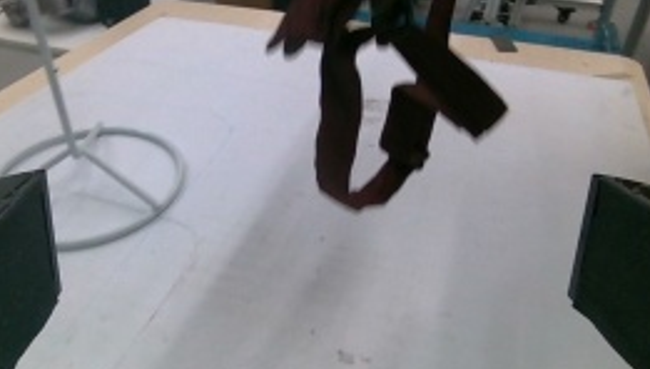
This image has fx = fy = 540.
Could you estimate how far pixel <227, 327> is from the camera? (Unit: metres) 0.28 m
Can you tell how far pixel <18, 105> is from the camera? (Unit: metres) 0.45 m
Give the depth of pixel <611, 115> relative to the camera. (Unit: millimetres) 472 mm
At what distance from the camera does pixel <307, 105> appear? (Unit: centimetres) 46 cm
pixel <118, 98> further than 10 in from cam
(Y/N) Y
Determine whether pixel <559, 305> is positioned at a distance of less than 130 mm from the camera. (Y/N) N
